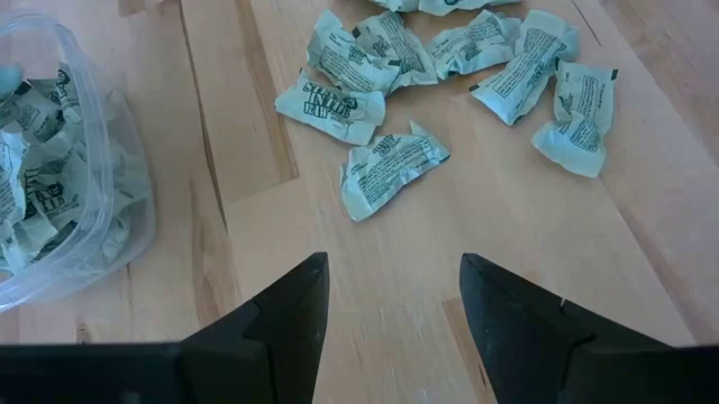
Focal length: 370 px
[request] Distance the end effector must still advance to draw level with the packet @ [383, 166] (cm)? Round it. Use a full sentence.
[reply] The forward offset of the packet @ [383, 166] from the gripper's fingertips along the gripper's axis is 7 cm.
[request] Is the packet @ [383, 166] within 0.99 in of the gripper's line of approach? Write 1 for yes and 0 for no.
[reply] 1
